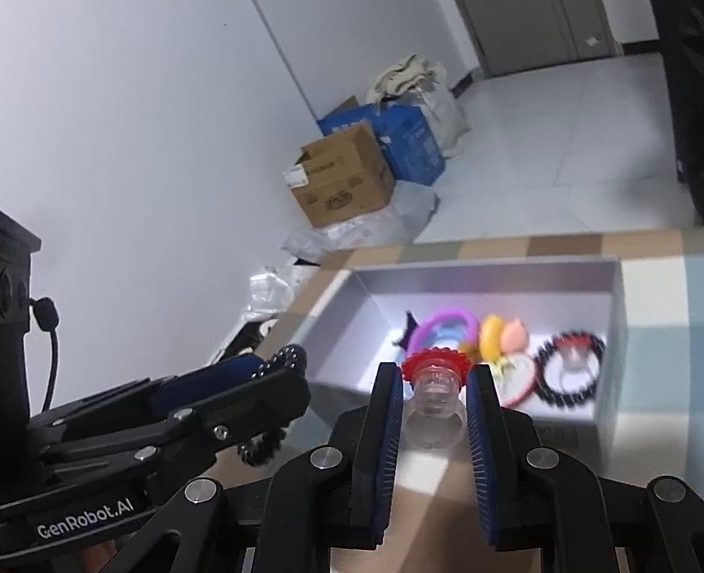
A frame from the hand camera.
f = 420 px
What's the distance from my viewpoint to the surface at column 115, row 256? 93.4 centimeters
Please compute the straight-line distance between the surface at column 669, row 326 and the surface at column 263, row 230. 118.6 centimeters
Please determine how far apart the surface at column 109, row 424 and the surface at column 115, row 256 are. 92.8 centimeters
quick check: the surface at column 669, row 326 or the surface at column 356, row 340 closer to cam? the surface at column 669, row 326
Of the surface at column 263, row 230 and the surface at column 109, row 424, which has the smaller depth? the surface at column 109, row 424
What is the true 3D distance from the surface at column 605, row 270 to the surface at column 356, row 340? 17.5 centimeters
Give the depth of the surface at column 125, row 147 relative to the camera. 92.4 centimeters
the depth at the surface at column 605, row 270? 18.6 centimeters
